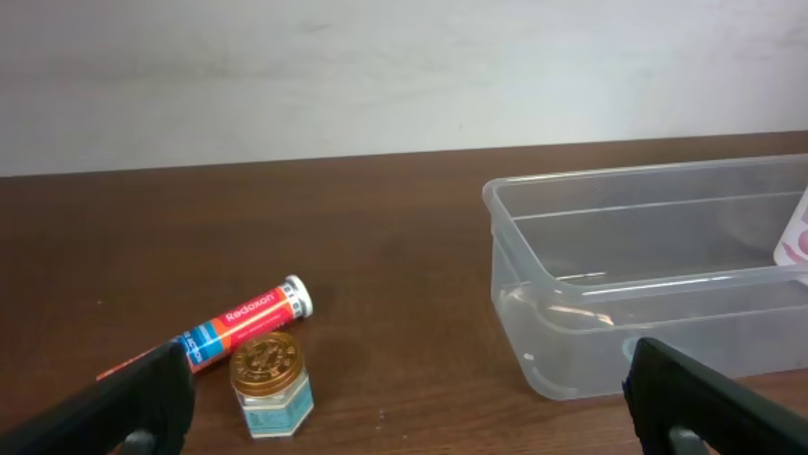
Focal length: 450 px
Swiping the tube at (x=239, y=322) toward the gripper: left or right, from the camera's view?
Right.
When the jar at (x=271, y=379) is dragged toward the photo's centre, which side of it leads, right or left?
Right.
